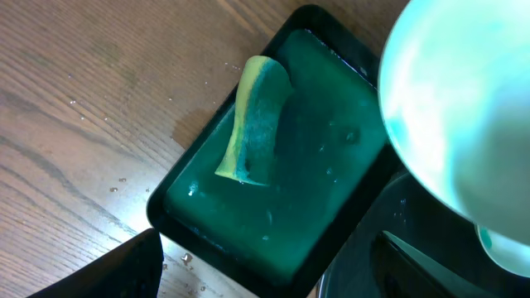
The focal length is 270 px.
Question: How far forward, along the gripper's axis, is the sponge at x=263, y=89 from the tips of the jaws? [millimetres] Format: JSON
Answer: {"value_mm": 170}

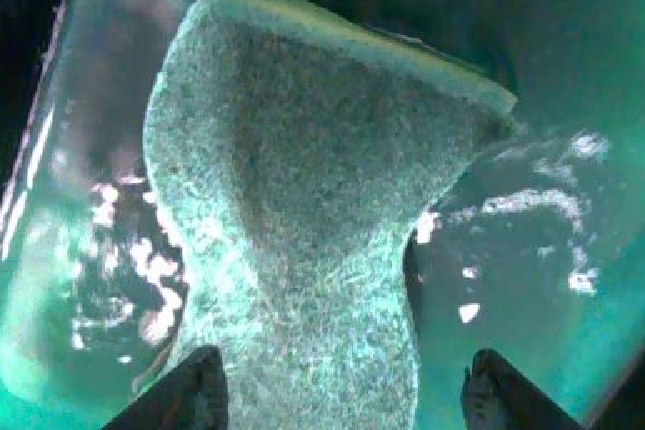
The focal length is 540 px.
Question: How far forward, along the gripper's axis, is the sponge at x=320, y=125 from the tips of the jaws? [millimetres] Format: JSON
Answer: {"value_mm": 38}

